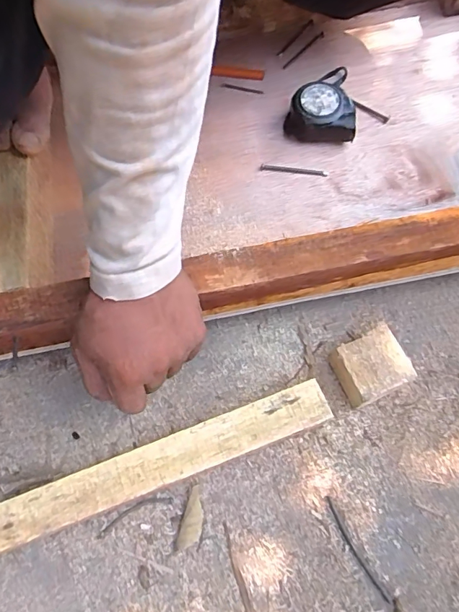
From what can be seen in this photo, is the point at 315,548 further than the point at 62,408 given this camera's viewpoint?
No

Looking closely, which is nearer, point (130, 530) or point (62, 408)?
point (130, 530)

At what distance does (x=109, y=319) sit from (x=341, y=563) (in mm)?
290

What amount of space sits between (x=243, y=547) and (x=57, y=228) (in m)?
0.37

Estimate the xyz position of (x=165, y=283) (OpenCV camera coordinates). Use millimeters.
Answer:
(-49, -17, 350)

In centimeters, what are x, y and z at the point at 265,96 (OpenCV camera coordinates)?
(4.4, -25.1, 54.1)

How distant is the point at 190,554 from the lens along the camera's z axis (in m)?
0.40

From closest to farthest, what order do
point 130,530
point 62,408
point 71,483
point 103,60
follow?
point 103,60, point 71,483, point 130,530, point 62,408

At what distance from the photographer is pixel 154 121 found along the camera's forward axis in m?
0.26

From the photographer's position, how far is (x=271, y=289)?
1.331ft

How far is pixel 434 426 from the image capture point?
428 mm

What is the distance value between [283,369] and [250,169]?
224 mm

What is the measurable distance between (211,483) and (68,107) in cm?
33.5

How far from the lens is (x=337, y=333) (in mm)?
473

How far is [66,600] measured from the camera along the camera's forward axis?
40.0 cm

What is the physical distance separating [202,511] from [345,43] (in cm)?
56.0

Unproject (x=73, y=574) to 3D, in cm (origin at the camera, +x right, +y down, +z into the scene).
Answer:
(-14.1, 24.2, 40.7)

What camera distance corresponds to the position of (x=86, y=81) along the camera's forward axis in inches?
9.34

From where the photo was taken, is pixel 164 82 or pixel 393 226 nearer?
pixel 164 82

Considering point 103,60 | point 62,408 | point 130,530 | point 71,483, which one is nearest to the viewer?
point 103,60

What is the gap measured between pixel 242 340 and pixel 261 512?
0.546 ft

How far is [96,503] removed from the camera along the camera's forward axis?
370 millimetres

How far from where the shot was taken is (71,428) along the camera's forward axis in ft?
1.49
